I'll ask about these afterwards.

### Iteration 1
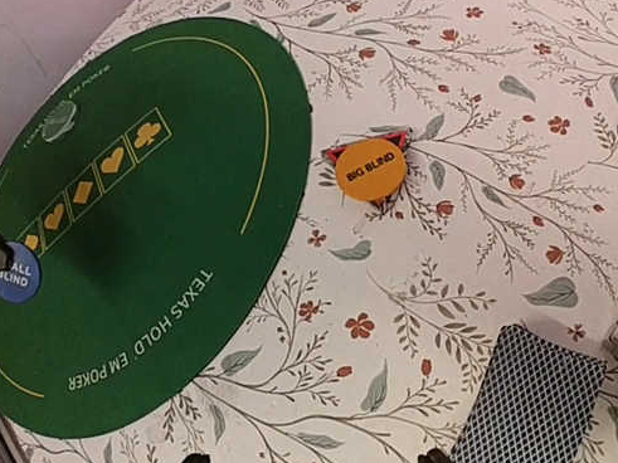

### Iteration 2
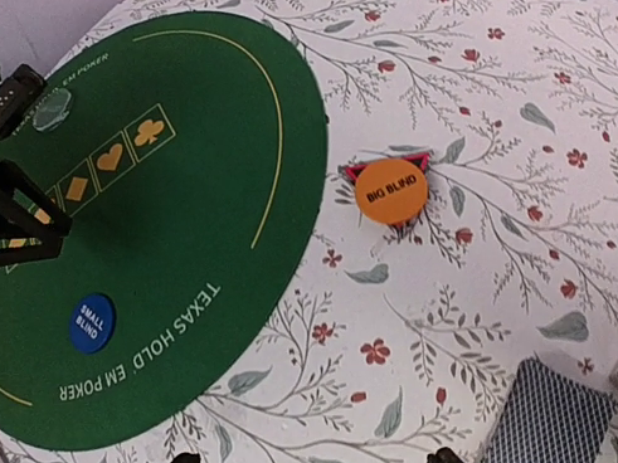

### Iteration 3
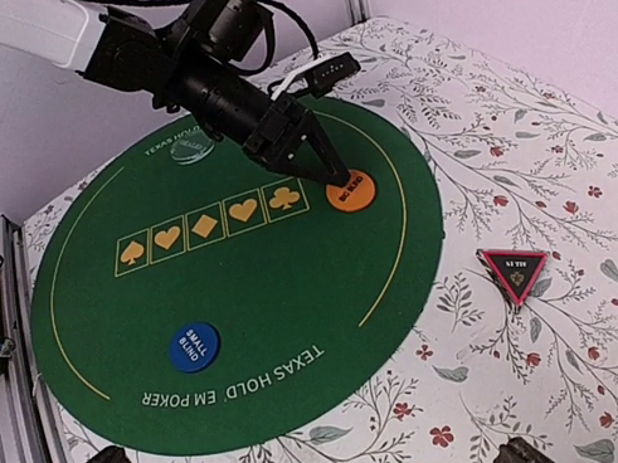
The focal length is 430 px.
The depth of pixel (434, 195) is 41 cm.
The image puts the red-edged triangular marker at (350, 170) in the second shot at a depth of 29 cm.
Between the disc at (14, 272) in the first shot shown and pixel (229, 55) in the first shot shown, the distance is 29 cm.
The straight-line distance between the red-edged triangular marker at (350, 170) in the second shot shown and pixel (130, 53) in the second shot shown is 33 cm.
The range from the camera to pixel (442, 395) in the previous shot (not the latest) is 23 cm.
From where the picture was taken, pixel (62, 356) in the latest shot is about 38 cm away.
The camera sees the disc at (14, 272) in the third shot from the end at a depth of 27 cm.
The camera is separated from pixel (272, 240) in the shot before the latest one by 30 cm.
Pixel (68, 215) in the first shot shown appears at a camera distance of 39 cm.
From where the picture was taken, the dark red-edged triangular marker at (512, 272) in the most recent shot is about 33 cm away.
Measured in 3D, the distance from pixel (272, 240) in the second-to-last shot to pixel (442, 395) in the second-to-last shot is 15 cm.
